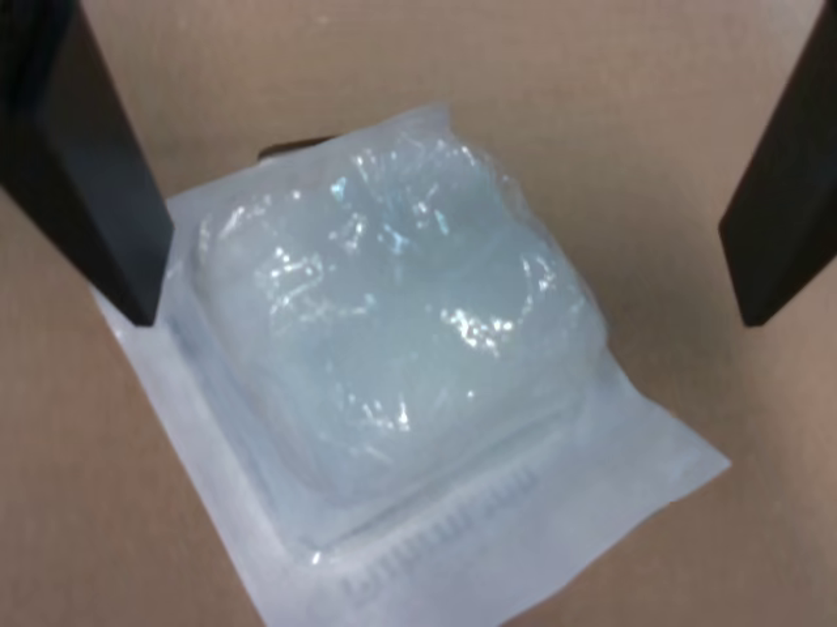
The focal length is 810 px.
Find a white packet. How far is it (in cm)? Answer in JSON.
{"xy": [356, 519], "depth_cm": 12.3}
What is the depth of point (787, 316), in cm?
16.0
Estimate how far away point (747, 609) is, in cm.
13.4
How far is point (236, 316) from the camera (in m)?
0.12
